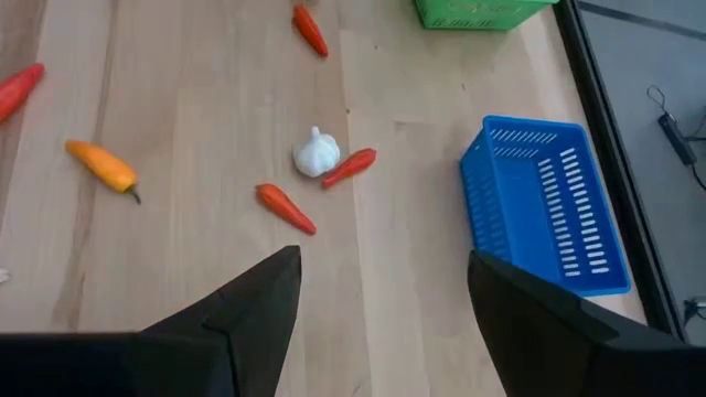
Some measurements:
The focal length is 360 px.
(1) Sweeping across the image from its left edge, which of the orange pepper at (108, 167) or the garlic bulb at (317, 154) would the gripper draw level with first?
Solution: the orange pepper
(2) Interpolating halfway from the orange pepper at (108, 167) toward the garlic bulb, is the new point to the right or left of where you started?
Solution: right
